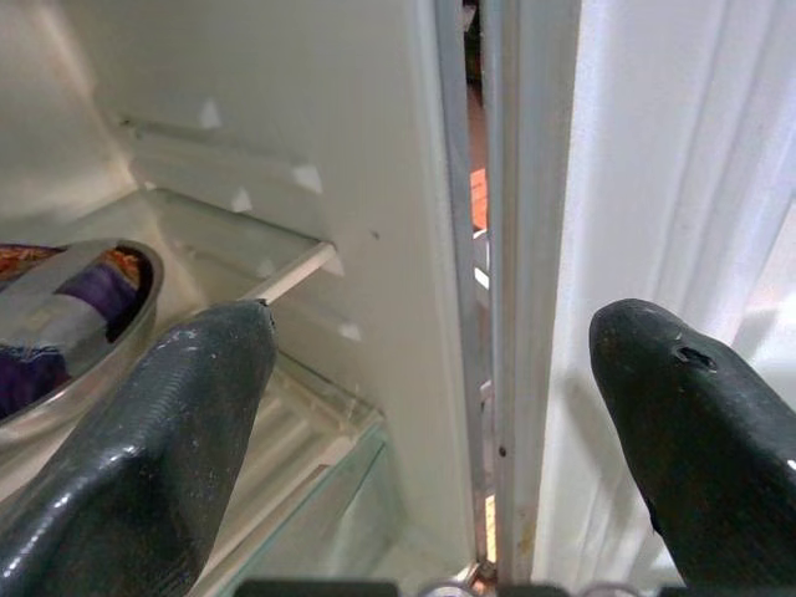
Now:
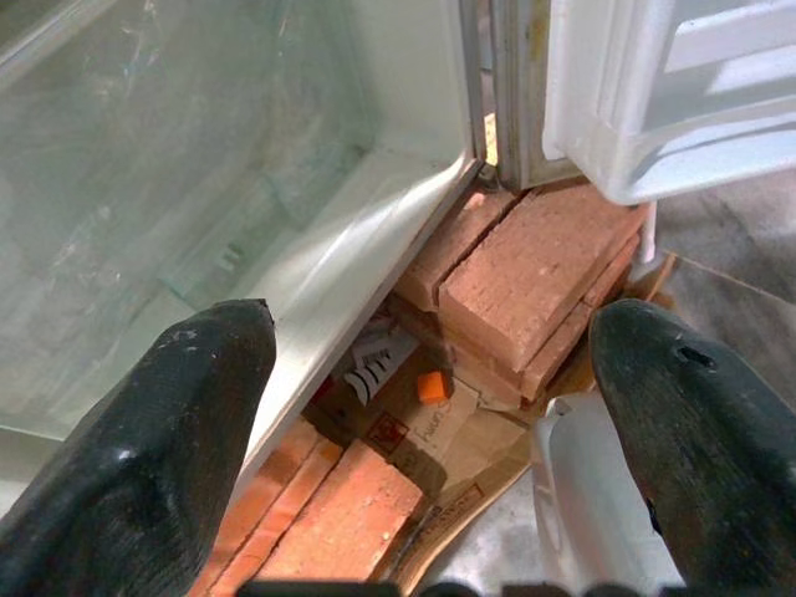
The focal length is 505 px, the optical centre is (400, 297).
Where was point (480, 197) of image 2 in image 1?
[482, 587]
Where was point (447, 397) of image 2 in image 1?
out of view
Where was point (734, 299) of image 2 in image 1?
out of view
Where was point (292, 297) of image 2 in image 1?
out of view
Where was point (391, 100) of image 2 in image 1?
[417, 516]
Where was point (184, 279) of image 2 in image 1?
out of view
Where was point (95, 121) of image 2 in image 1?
out of view
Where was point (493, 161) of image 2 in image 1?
[492, 566]
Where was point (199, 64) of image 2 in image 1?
[295, 549]
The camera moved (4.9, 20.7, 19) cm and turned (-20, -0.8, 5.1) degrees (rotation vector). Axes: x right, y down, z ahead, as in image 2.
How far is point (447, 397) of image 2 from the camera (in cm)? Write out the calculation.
Match in image 1: out of view, so can't triangulate
Depth by eye ≈ 59.5 cm
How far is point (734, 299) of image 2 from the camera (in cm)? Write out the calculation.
Match in image 1: out of view, so can't triangulate
Depth by eye ≈ 61.4 cm
